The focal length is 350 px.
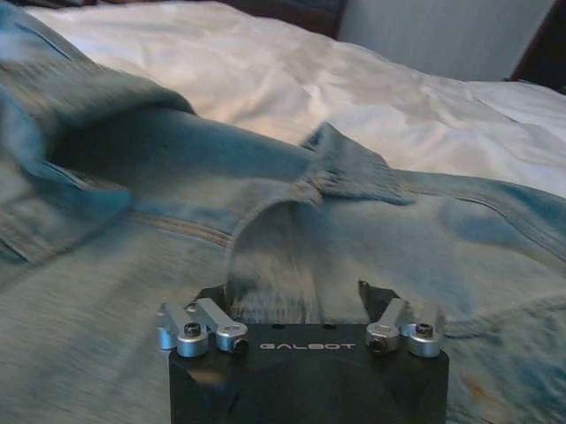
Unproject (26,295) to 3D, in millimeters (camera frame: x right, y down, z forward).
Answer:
(-120, 39, 163)

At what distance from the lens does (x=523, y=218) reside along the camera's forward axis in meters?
0.260

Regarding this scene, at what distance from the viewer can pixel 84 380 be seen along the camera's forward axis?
143mm

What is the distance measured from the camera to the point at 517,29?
9.137ft

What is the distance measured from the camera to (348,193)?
263mm

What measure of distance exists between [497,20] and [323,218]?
135.85 inches

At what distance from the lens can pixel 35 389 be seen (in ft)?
0.443

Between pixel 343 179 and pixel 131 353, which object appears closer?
pixel 131 353

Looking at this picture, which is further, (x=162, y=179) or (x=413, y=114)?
(x=413, y=114)

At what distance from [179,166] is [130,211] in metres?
0.054

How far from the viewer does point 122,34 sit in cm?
60.1

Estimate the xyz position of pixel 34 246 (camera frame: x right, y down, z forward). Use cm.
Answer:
(-13.4, 1.8, 18.9)

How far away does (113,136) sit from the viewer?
0.246m

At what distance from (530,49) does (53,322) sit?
11.987 ft

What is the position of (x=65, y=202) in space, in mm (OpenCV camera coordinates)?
(-137, -7, 221)

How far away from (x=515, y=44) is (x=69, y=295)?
12.042ft

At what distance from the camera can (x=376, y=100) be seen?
58.3cm

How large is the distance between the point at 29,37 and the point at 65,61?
3.8 centimetres

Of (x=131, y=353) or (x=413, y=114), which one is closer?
(x=131, y=353)

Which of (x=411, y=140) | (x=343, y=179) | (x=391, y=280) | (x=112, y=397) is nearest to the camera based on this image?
(x=112, y=397)

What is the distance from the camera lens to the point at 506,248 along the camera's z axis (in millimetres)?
250

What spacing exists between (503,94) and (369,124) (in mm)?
799

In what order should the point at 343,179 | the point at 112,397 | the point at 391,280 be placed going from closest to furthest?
the point at 112,397
the point at 391,280
the point at 343,179
